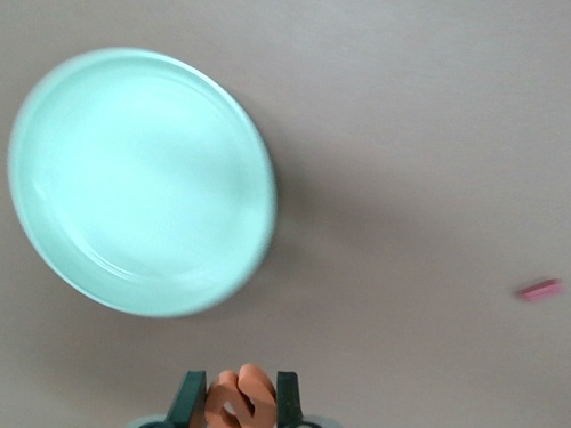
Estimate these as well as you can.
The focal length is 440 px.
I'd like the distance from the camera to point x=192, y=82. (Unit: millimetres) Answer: 307 millimetres
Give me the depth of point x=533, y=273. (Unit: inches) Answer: 13.4 inches
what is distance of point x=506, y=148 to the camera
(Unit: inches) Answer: 12.5 inches
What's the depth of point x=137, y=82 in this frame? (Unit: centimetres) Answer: 31.5 centimetres
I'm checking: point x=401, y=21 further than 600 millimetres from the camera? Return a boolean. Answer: false
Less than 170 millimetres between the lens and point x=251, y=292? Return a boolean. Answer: false
